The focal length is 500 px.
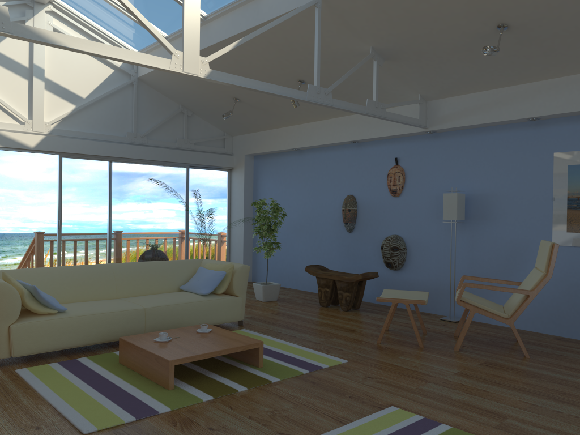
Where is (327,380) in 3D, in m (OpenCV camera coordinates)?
(0.27, 1.17, 3.59)

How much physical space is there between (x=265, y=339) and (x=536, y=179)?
10.6 ft

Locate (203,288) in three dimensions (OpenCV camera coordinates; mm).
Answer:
(-877, 717, 5066)

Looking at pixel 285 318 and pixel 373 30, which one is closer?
pixel 373 30

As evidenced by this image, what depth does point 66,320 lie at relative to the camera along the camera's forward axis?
4055 mm

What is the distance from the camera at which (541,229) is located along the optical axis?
5.18 meters

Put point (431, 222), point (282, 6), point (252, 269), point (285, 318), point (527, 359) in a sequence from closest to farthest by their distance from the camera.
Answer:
point (527, 359) → point (282, 6) → point (285, 318) → point (431, 222) → point (252, 269)

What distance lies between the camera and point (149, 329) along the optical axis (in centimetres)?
453

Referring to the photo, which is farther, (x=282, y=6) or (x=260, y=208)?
(x=260, y=208)

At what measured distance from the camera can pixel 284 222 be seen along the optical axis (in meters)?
8.16

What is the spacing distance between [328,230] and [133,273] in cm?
317

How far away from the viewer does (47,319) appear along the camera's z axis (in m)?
3.97

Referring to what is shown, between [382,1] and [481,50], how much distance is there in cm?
100

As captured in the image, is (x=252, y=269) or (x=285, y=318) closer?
(x=285, y=318)

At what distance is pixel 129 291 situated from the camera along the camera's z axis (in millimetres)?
5067

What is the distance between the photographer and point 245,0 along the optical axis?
5582 mm

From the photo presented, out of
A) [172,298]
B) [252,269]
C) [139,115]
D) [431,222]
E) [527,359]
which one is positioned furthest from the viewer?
[252,269]

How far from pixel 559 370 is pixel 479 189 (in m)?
2.32

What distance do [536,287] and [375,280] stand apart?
2688 mm

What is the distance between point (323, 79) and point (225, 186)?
335 centimetres

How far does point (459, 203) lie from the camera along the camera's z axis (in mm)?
5649

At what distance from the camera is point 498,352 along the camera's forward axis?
4427 mm

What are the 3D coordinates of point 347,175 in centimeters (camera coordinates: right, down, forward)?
(82, -60, 716)
